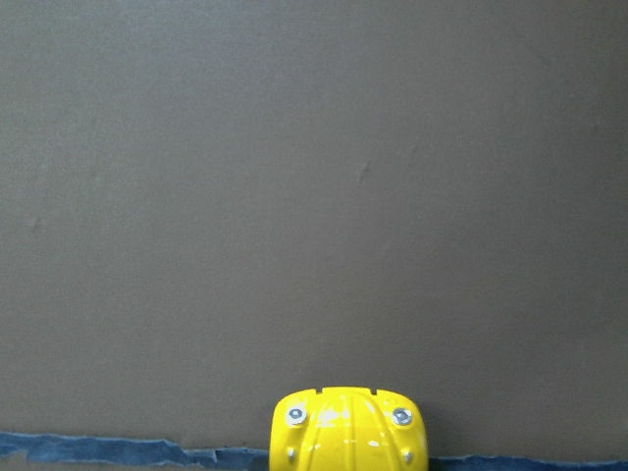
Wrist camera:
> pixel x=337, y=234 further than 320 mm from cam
Nope
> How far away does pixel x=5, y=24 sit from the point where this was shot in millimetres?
About 184 mm
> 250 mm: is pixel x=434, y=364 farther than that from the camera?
Nope
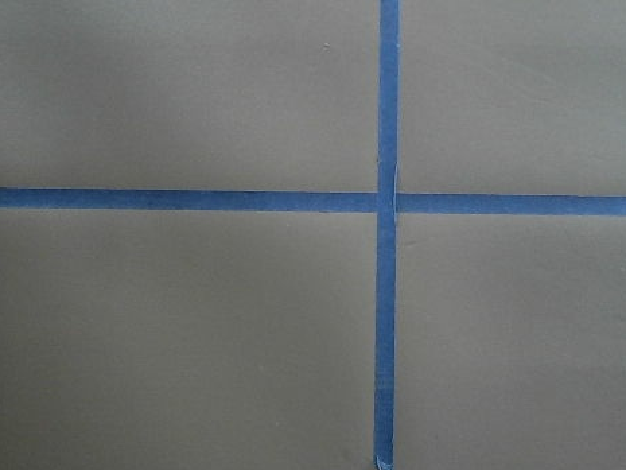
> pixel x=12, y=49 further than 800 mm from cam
Nope
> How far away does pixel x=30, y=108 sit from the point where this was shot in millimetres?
About 320 mm
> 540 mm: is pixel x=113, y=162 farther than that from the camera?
Nope
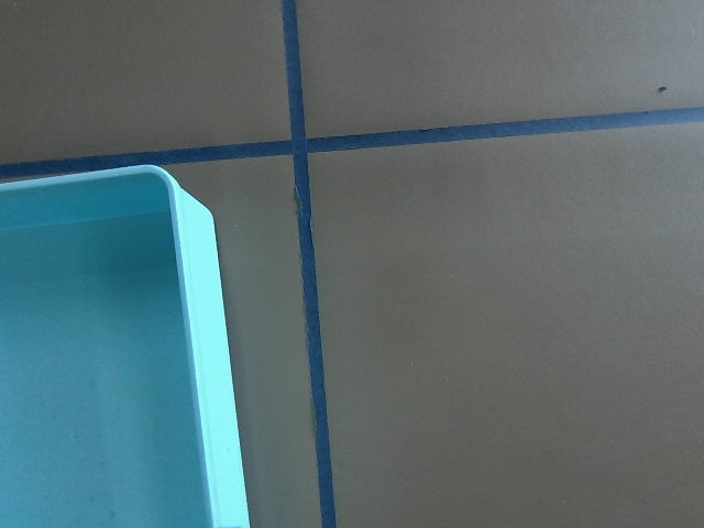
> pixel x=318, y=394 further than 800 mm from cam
Nope
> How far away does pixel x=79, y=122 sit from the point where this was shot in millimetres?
About 364 mm
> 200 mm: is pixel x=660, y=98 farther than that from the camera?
Yep
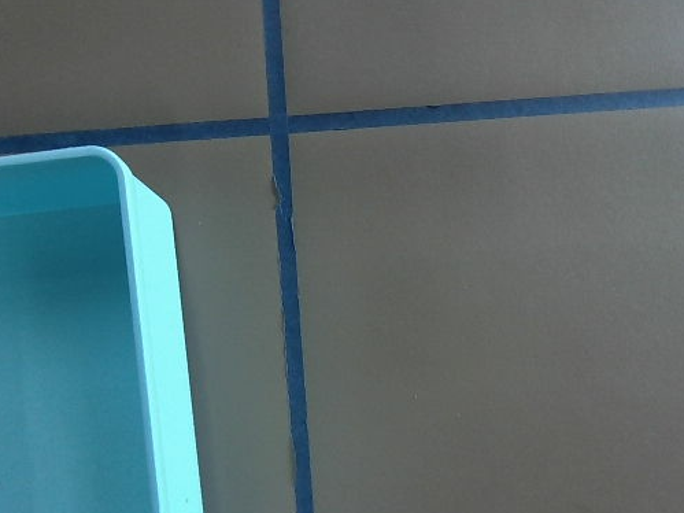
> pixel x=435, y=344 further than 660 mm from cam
Nope
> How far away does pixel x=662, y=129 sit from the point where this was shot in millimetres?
About 371 mm
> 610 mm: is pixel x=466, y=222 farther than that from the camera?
Nope
